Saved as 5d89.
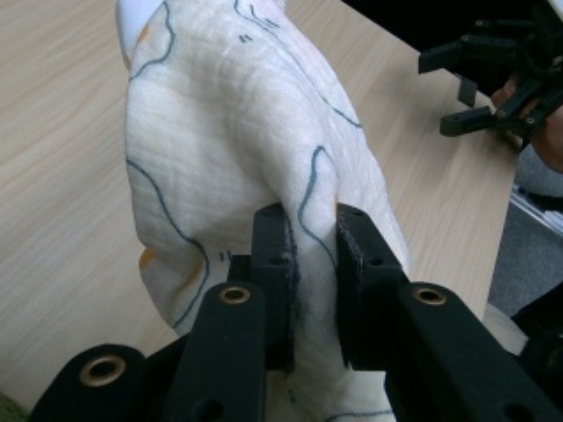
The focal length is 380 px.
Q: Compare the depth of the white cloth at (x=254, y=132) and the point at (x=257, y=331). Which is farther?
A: white cloth at (x=254, y=132)
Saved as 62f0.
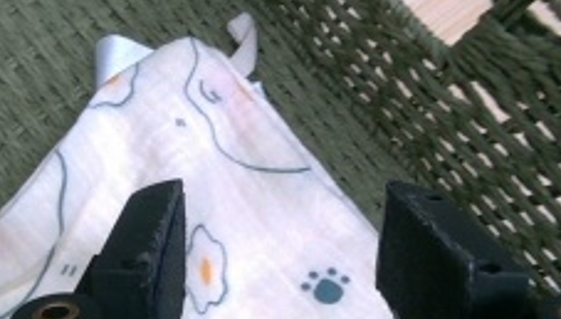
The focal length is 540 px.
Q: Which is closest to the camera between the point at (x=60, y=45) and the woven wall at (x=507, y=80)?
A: woven wall at (x=507, y=80)
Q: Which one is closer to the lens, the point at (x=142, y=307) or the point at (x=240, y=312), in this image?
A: point at (x=142, y=307)
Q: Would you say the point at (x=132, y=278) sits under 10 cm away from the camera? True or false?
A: True
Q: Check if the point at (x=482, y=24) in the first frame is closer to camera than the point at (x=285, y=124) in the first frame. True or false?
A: False
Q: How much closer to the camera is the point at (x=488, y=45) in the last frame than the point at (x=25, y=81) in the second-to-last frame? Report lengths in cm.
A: 12.1
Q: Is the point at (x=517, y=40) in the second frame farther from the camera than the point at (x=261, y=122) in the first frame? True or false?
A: True
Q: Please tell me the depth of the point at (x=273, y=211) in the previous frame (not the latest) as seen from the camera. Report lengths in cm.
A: 10.1
